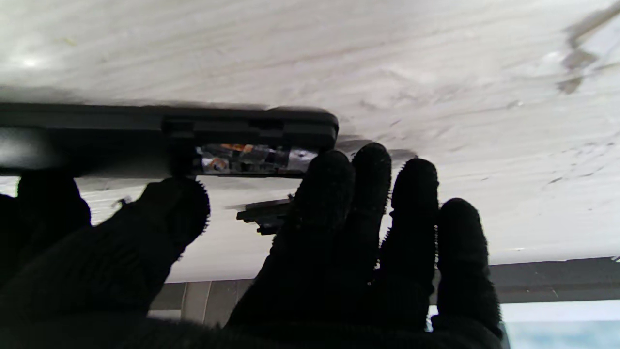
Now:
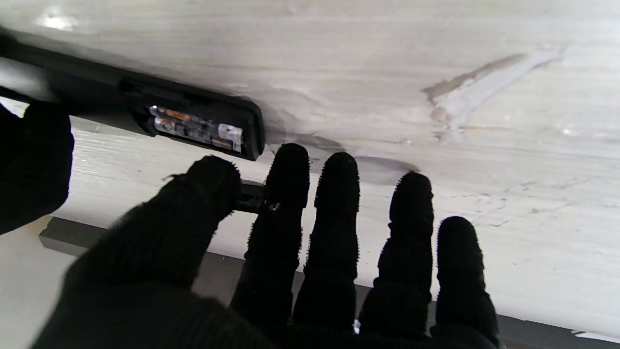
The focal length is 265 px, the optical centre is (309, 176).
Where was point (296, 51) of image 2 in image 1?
[399, 14]
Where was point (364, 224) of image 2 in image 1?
hidden
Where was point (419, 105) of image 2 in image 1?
[552, 52]
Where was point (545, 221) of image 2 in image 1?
out of view
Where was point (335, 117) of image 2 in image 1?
[430, 95]
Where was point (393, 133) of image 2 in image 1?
[503, 96]
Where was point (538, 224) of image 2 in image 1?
out of view
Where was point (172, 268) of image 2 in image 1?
on the gripper
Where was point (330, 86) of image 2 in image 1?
[436, 53]
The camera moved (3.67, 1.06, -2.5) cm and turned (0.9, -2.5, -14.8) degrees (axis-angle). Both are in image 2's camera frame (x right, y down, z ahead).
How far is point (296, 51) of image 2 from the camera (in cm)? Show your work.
Same point in image 1: (399, 14)
Lens distortion: small
Corrected for the turn = (399, 14) rotated by (-0.9, 2.5, 14.8) degrees = (450, 47)
Shift in x = 450 − 296 = 154 px
Pixels from centre = 450 − 309 = 141 px
Depth = (focal length × move right − pixels from centre × move ahead) / shift = (265 × 3.67 − 141 × (-2.5)) / 154 = (972.55 − (-352.5)) / 154 = 1325.05 / 154 = 8.6 cm
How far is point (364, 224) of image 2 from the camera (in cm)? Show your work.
Same point in image 1: hidden, so can't triangulate
Depth ≈ 19.6 cm
